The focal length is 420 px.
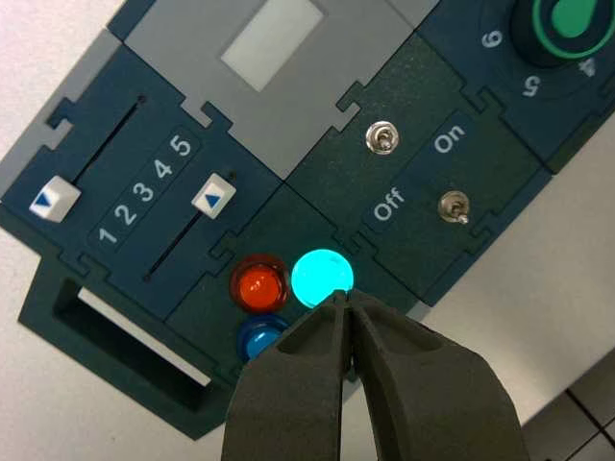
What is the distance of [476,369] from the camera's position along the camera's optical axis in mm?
79

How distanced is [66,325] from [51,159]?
0.086m

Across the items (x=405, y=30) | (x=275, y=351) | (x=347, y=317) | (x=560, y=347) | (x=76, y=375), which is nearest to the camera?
(x=275, y=351)

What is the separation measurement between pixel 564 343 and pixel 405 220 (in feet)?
0.730

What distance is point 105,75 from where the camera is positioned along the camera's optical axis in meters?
0.198

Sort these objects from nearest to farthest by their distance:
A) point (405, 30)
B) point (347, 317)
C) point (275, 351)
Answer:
point (275, 351)
point (347, 317)
point (405, 30)

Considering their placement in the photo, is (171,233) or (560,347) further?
(560,347)

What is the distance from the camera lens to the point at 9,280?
22.9cm

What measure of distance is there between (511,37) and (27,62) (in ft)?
0.779

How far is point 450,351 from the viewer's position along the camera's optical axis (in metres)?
0.088

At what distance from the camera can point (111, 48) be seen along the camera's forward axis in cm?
19.6

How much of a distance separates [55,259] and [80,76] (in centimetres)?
9.1

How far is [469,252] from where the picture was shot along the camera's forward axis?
225 millimetres

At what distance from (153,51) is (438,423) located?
19.8 centimetres

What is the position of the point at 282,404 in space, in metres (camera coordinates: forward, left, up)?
(0.071, 0.004, -0.030)

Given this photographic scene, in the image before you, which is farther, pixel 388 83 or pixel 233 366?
pixel 233 366

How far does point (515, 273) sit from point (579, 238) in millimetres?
58

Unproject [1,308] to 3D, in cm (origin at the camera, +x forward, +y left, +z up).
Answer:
(23.3, 16.9, -4.3)

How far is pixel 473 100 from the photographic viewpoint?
0.685ft

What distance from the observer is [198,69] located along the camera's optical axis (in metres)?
0.200

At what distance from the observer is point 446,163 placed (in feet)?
0.703

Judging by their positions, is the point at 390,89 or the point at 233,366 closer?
the point at 390,89

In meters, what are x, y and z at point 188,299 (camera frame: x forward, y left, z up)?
(0.221, 0.062, -0.036)
